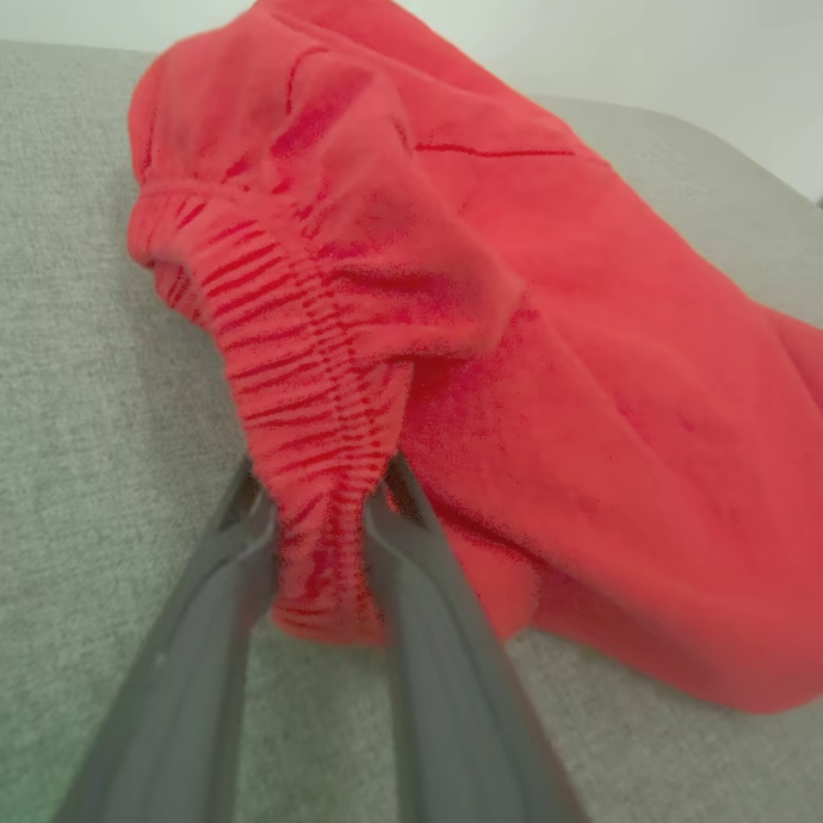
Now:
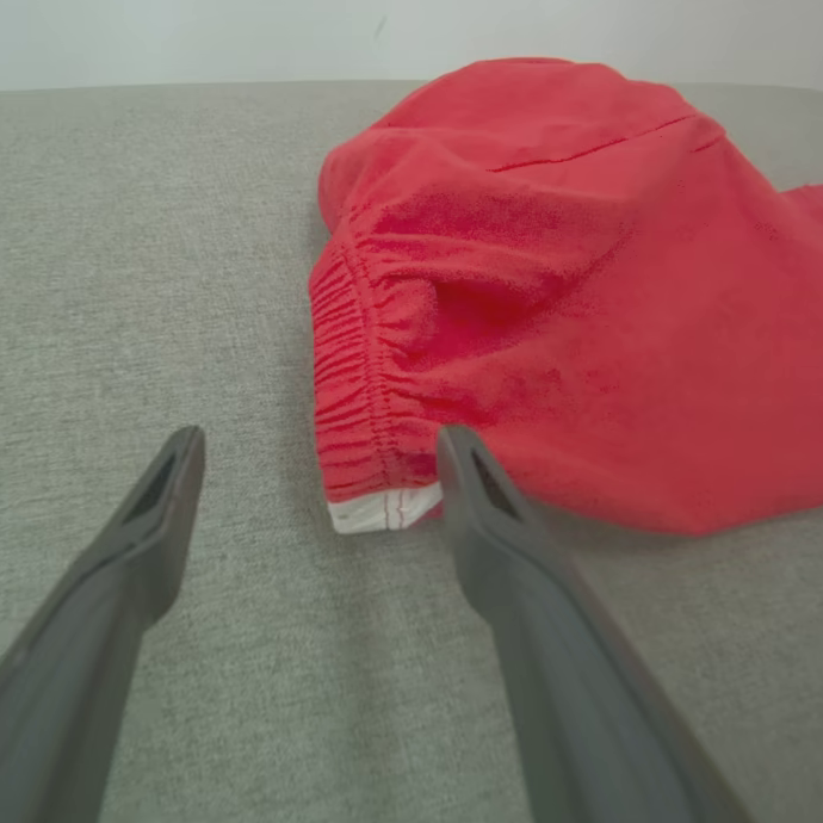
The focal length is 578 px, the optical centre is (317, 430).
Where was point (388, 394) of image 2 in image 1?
moved
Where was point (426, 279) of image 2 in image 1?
moved
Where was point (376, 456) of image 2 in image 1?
moved
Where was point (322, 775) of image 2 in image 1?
out of view
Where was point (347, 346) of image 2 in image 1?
moved
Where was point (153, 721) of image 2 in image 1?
out of view
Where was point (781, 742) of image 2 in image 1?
out of view
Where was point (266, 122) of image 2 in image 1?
out of view
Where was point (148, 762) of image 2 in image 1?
out of view
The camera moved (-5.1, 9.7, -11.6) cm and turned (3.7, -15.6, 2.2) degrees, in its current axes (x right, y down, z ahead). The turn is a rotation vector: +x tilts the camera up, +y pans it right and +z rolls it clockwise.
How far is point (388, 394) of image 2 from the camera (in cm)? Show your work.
Match in image 1: it moved, so can't triangulate
Depth ≈ 13.9 cm
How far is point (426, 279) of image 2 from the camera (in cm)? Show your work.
Match in image 1: it moved, so can't triangulate
Depth ≈ 15.6 cm
